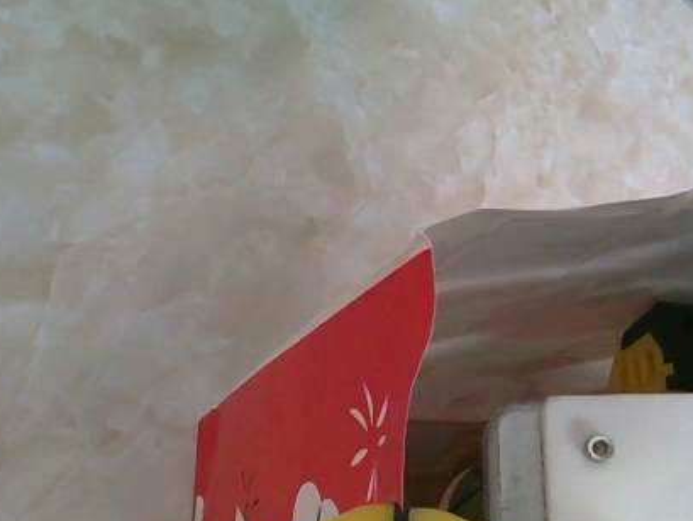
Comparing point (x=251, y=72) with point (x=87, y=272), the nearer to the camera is point (x=87, y=272).
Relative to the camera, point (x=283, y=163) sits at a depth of 15.6 inches.
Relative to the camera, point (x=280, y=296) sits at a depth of 14.6 inches.
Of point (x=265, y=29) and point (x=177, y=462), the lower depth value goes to point (x=177, y=462).
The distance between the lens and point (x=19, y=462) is 12.2 inches.
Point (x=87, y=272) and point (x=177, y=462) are 4.1 inches apart.
